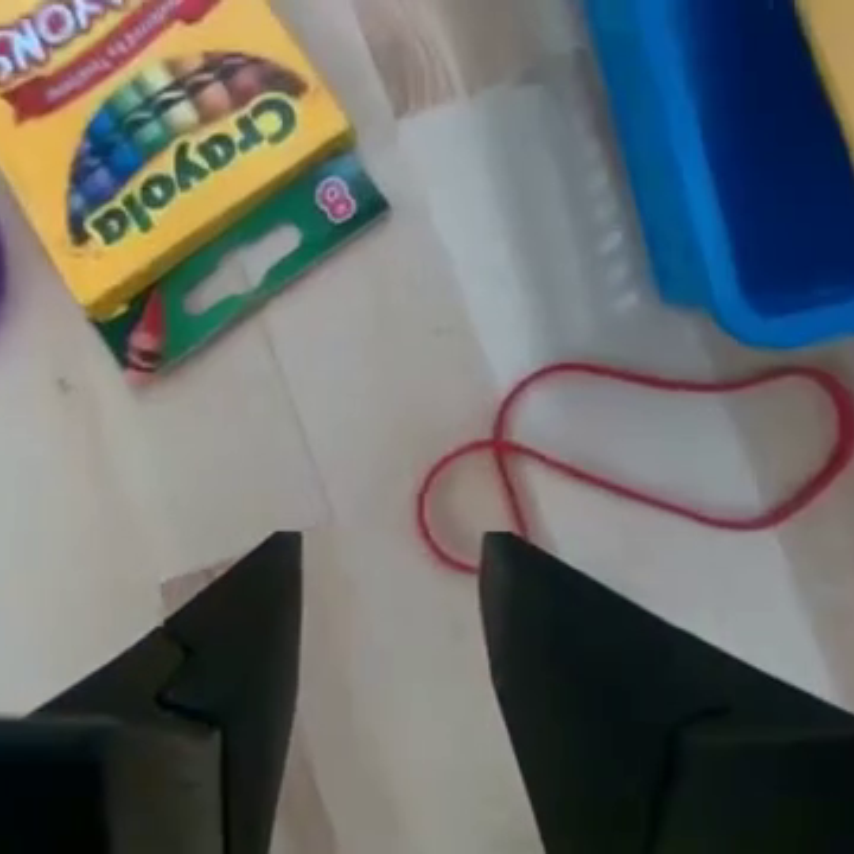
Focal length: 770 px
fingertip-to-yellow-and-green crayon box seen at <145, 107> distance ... 11.7 cm.
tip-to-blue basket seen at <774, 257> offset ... Right: 8.6 cm, up: 3.3 cm, forward: 6.9 cm.
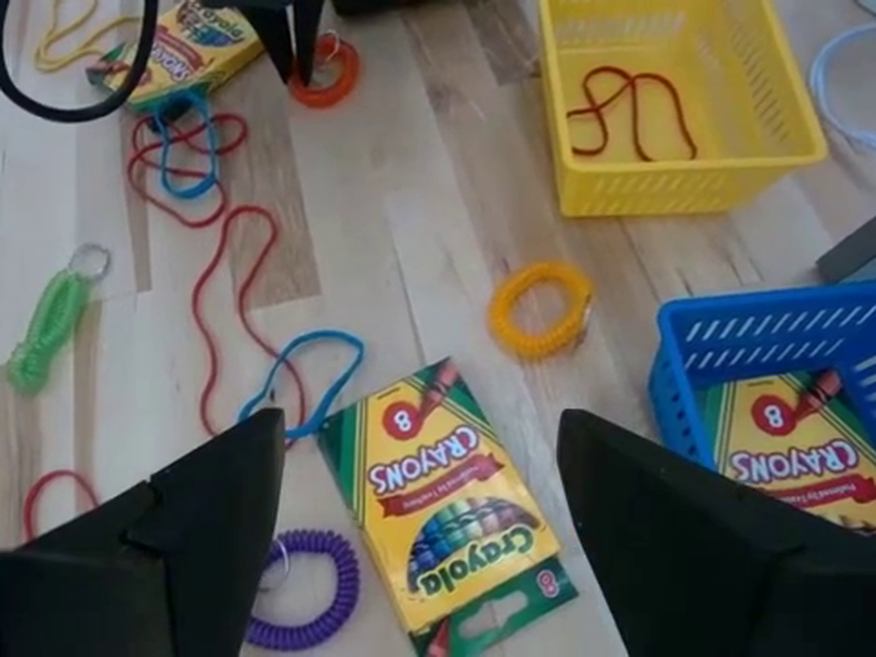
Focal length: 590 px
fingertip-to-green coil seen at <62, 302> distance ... 27.2 cm.
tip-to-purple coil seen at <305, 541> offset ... Left: 3.6 cm, down: 12.0 cm, forward: 11.3 cm.
